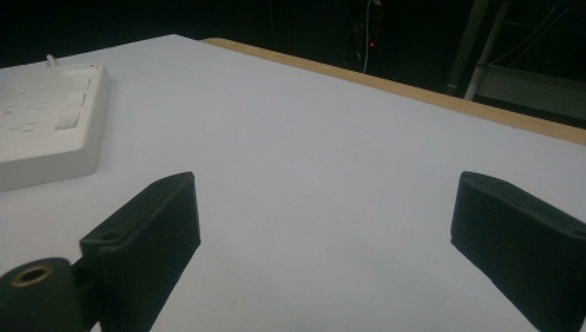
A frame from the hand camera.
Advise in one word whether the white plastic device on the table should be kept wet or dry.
Dry
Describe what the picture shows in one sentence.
Two dark gripper fingers reach over a mostly empty white tabletop with a wood-coloured edge, with part of a white plastic device at the left and a dark background behind.
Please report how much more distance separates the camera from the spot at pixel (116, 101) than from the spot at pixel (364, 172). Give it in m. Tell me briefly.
Around 0.097 metres, I think.
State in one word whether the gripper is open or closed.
Open
